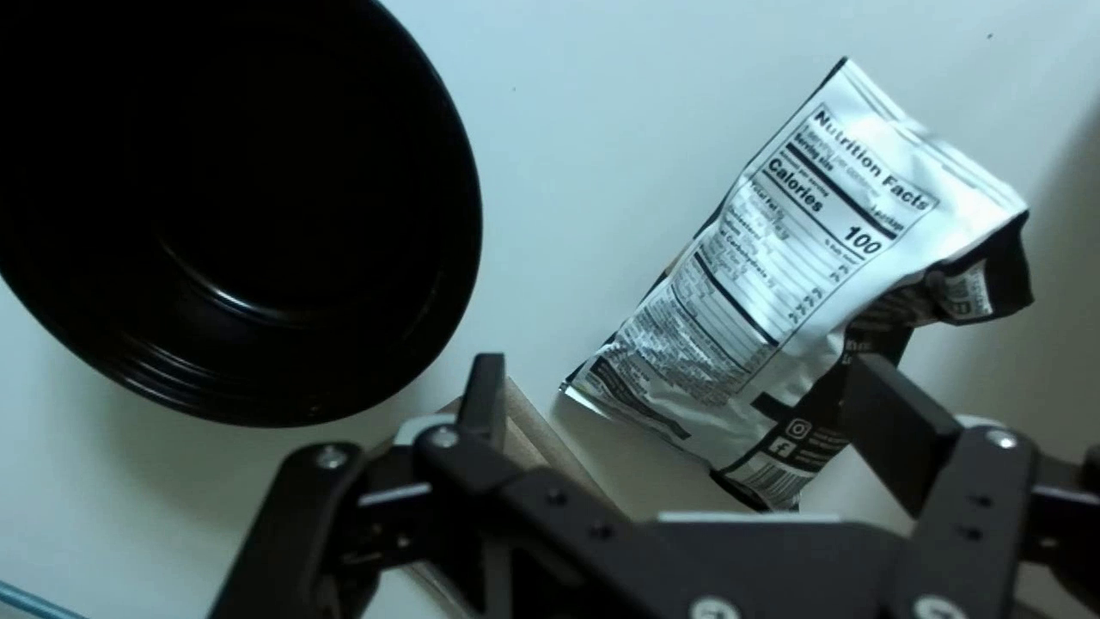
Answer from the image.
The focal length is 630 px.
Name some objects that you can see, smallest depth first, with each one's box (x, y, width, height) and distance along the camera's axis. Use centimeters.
snack bag: [563, 59, 469, 451]; 21.6 cm
black bowl: [0, 0, 480, 426]; 27.0 cm

